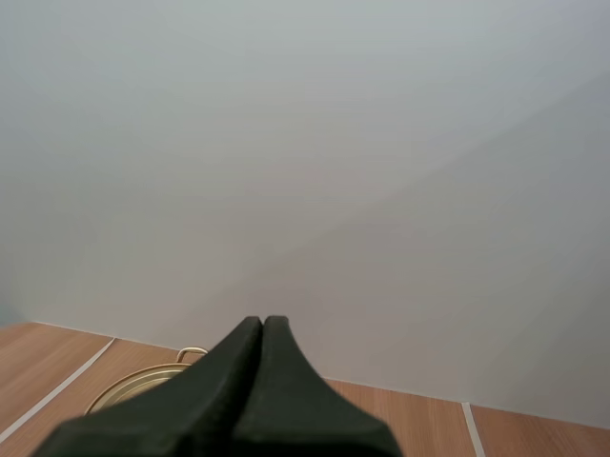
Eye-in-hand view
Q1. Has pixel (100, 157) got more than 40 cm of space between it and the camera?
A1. Yes

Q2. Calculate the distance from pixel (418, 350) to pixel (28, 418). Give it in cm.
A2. It comes to 55.9 cm.

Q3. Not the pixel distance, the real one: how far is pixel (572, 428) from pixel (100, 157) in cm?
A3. Somewhere around 81.9 cm.

